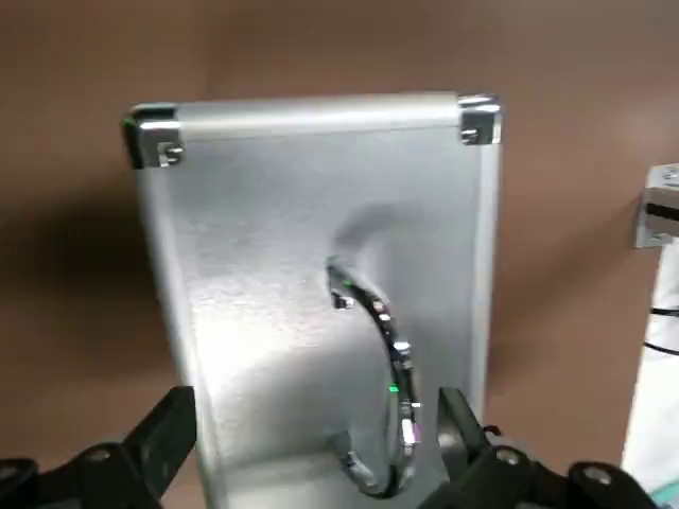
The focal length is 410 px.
### If I'm looking through this camera, how far away is the spot at (367, 463) in cm? A rough figure will do.
22 centimeters

### If I'm looking through this camera, how far away is the metal handle at pixel (401, 391) in cm? A rough figure will do.
17 centimeters

### If I'm looking through this camera, how far away is the spot at (650, 165) in cm? A rough figure will do.
37 centimeters

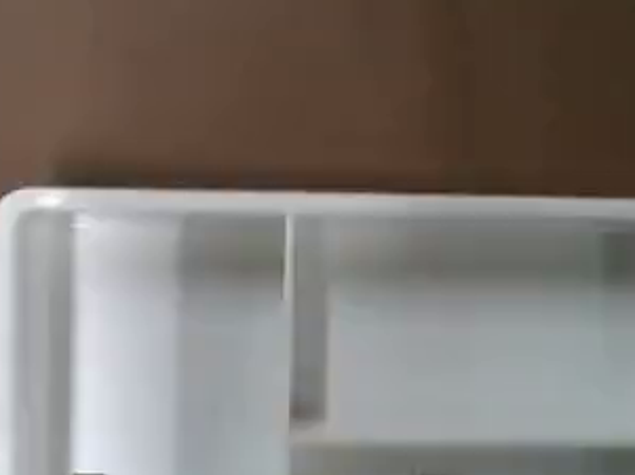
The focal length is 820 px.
### If I'm looking through this camera, how far away is the partition at pixel (391, 431) in cm? A rough figure will do.
27 centimeters

### If I'm looking through this camera, how far away is the spot at (374, 317) in cm? A rough figure will do.
27 centimeters

### If I'm looking through this camera, how far away is the spot at (585, 207) in cm? A rough figure will do.
25 centimeters

